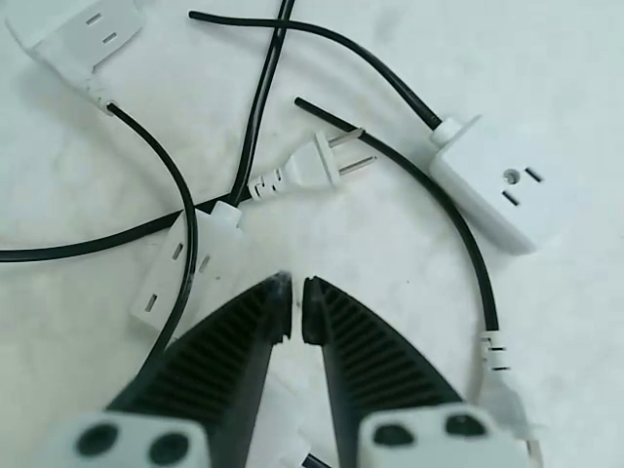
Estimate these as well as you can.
What distance separates the two-prong plug located at column 312, row 175 from the camera, in cm? Just the number.
Answer: 17
Need to know if the white outlet socket located at column 492, row 190 is further from the camera than point column 313, row 31.
Answer: No
How far does point column 230, row 170 lie from the point of view of this shot, in cm? Just the number.
Answer: 19
Which one is more distant from the lens: point column 213, row 364 or point column 513, row 159?
Answer: point column 513, row 159
How far does point column 573, row 283 lie from the point of view of this shot, in cm? Just the number.
Answer: 17
From where this photo was taken, how far away is point column 191, row 320, in cm? Just the number.
Answer: 16
Not the pixel distance, the real one: how far is the two-prong plug located at column 312, row 175 from the white outlet socket located at column 492, row 190, in cm? Just the number.
Answer: 7
